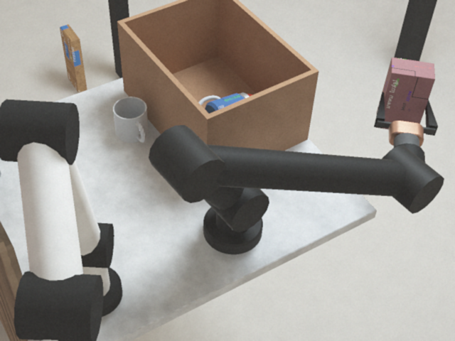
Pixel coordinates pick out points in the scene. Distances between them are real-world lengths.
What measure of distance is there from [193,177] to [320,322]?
127.0 centimetres

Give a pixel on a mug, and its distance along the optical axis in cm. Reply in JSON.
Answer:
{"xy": [134, 126], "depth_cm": 171.4}

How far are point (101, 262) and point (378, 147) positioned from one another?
185.4 cm

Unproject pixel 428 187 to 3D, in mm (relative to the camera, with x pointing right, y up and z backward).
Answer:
(406, -34, -1449)

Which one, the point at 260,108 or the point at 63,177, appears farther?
the point at 260,108

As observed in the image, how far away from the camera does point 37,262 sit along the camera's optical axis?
88.2cm

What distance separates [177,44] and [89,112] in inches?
11.40

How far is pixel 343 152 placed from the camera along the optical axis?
9.518 feet

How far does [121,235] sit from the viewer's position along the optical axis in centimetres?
156.3

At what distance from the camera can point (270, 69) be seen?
5.821ft

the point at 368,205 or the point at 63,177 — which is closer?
the point at 63,177

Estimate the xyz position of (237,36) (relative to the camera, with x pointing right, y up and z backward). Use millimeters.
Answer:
(27, 346, -1848)

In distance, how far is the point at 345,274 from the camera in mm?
2500

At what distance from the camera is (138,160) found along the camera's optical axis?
5.624ft

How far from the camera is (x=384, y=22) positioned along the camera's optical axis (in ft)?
11.517

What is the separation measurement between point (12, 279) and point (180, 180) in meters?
0.332

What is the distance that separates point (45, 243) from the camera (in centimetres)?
88.5
